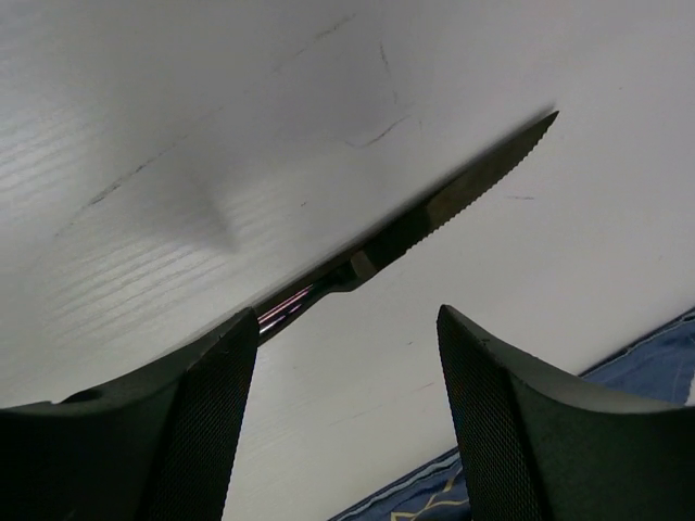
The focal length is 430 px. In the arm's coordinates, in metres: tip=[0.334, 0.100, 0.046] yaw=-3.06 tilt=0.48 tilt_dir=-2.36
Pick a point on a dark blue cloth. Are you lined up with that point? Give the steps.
Dark blue cloth: at (655, 368)
Going straight down, the gripper lands at: (313, 260)
Gap right in the picture ~ 0.300 m
Gap up in the picture ~ -0.183 m
Picture right, in the arm's axes = (cos(yaw), sin(yaw)) = (cos(-3.06), sin(-3.06)) = (-0.997, -0.082)
Picture up, in the arm's axes = (-sin(yaw), cos(yaw)) = (0.082, -0.997)
Move = gap right * picture right + gap up * picture up = 0.300 * (-0.997, -0.082) + (-0.183) * (0.082, -0.997) = (-0.314, 0.158) m
Goal = tip + move = (0.334, 0.100) + (-0.314, 0.158) = (0.020, 0.258) m
Distance to move = sqrt((-0.314)**2 + 0.158**2) = 0.352 m
Lined up (within 0.02 m)? 0.352 >= 0.02, so no
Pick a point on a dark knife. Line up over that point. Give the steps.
Dark knife: at (373, 252)
Going straight down, the gripper lands at: (313, 260)
Gap right in the picture ~ 0.026 m
Gap up in the picture ~ -0.001 m
Picture right, in the arm's axes = (cos(yaw), sin(yaw)) = (cos(-3.06), sin(-3.06)) = (-0.997, -0.082)
Picture up, in the arm's axes = (-sin(yaw), cos(yaw)) = (0.082, -0.997)
Move = gap right * picture right + gap up * picture up = 0.026 * (-0.997, -0.082) + (-0.001) * (0.082, -0.997) = (-0.026, -0.001) m
Goal = tip + move = (0.334, 0.100) + (-0.026, -0.001) = (0.308, 0.099) m
Distance to move = sqrt((-0.026)**2 + (-0.001)**2) = 0.026 m
Lined up before moving (within 0.02 m)? 0.026 >= 0.02, so no
